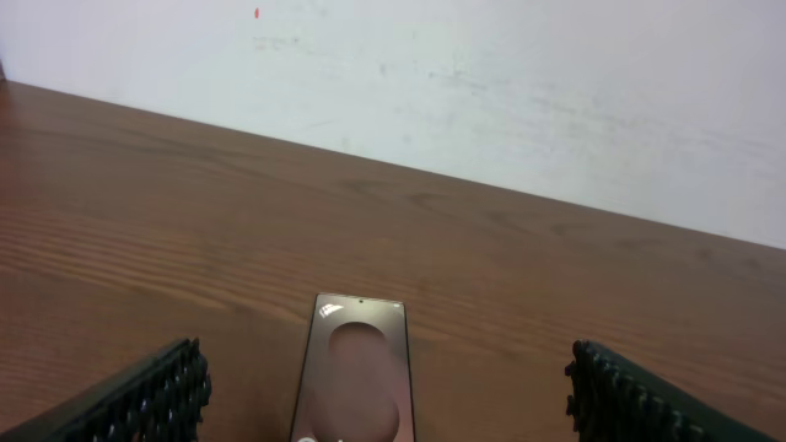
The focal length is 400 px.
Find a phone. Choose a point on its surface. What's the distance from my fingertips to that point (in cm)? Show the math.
Where the fingertips would meet: at (392, 362), depth ~ 9.5 cm
Phone: at (353, 409), depth ~ 26.4 cm
Forward = object depth - fingertip depth = 26.4 - 9.5 = 16.9 cm
Right of the fingertips ~ -2.8 cm
Down from the fingertips ~ 9.1 cm
Straight-line distance = sqrt(forward**2 + right**2 + down**2) = sqrt(16.9**2 + (-2.8)**2 + 9.1**2) = 19.4 cm
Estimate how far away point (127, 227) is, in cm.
36.1
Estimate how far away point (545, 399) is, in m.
0.306
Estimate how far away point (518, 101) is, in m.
0.562
